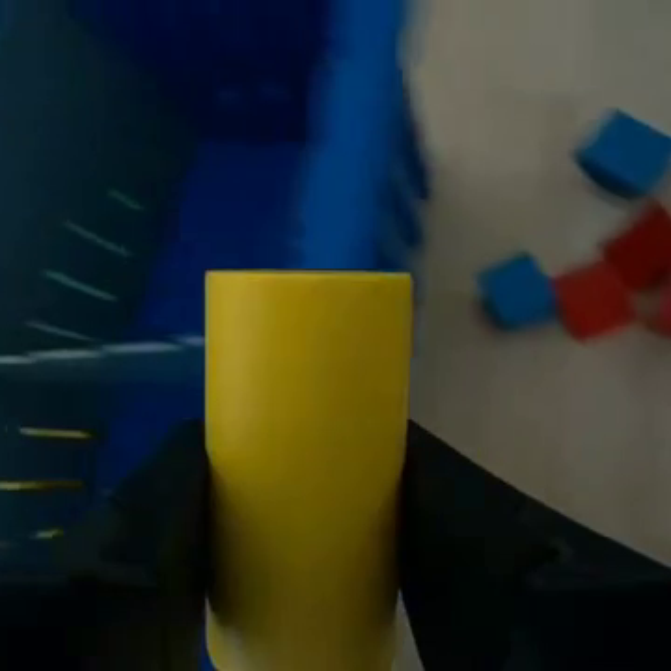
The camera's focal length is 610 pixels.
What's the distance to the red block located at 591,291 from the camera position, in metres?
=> about 0.310 m
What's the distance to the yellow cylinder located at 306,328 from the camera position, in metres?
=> about 0.078 m
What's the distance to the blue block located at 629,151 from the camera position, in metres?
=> about 0.306 m
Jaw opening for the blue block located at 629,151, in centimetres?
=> about 3.9 cm
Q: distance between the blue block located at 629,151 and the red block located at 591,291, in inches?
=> about 2.9 in
